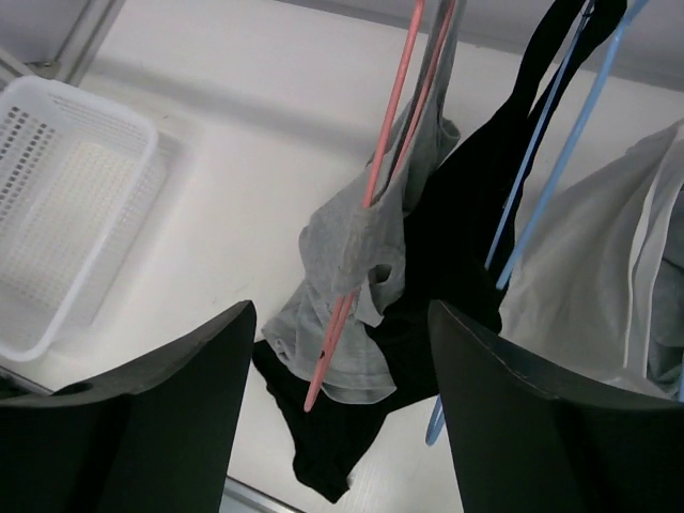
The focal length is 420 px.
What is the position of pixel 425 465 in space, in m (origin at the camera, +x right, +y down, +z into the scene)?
(0.103, 0.254, 0.517)

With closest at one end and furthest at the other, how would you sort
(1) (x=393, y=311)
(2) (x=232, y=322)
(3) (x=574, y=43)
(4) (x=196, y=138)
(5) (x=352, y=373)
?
(2) (x=232, y=322) → (3) (x=574, y=43) → (1) (x=393, y=311) → (5) (x=352, y=373) → (4) (x=196, y=138)

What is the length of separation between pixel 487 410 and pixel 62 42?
90.2 cm

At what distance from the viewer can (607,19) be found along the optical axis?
0.900ft

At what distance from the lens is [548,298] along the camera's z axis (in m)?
0.498

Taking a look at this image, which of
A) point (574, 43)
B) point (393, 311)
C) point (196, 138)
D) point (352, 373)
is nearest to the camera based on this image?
point (574, 43)

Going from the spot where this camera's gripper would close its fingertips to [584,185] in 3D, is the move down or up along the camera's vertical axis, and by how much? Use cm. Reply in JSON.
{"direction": "up", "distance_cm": 9.5}

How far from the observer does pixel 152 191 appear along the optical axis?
0.616 m

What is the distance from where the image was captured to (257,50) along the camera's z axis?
2.242 feet

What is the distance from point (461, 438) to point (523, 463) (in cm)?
4.1

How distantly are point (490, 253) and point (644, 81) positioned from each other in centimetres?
52.7

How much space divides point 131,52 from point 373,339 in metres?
0.643

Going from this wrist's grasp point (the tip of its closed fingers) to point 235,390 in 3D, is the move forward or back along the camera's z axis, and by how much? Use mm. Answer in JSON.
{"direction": "back", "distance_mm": 24}

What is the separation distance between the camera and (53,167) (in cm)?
66.9

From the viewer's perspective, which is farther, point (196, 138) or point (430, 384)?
point (196, 138)

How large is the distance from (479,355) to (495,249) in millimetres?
194

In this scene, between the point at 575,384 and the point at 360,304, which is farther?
the point at 360,304

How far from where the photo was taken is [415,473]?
1.694ft

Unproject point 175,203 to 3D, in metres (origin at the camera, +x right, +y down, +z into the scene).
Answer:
(-0.257, -0.090, 0.639)

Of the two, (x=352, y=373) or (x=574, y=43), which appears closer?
(x=574, y=43)

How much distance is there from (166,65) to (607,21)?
0.659 m

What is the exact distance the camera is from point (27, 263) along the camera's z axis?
25.20 inches

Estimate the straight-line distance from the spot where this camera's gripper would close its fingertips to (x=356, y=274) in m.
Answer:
0.078

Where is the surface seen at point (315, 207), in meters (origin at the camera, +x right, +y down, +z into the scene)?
(-0.040, -0.079, 0.609)

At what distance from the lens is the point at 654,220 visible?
1.075 ft

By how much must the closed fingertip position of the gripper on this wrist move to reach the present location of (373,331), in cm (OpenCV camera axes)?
(3.7, 6.4, 34.0)

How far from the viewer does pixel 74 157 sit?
0.672 meters
